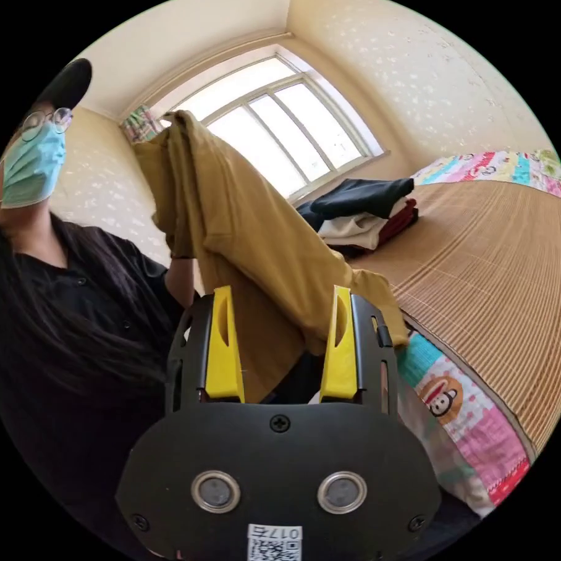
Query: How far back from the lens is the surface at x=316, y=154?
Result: 144 cm
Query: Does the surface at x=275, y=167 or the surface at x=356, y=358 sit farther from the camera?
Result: the surface at x=275, y=167
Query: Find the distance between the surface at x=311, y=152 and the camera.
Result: 144 cm
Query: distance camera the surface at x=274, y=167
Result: 150 cm
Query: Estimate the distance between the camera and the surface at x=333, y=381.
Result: 6 cm
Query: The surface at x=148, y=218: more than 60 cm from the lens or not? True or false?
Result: true
